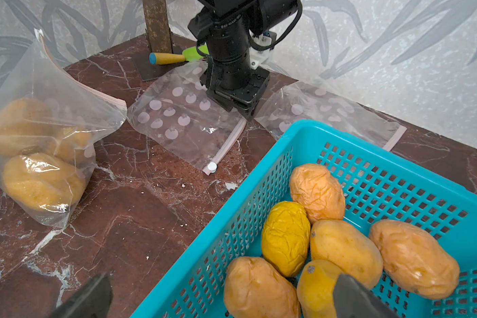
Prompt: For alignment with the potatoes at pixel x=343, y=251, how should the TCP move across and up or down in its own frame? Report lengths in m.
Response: Right: 0.135 meters, down: 0.116 meters

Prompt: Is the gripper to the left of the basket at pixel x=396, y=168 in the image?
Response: Yes

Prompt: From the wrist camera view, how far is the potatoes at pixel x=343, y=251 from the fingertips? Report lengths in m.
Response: About 0.215 meters

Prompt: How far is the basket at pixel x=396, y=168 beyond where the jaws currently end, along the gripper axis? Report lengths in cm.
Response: About 18.6 centimeters

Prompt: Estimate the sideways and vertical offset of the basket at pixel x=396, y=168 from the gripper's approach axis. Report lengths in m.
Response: Right: 0.216 meters, down: 0.053 meters

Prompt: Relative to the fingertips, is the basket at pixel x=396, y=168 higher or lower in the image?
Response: Higher

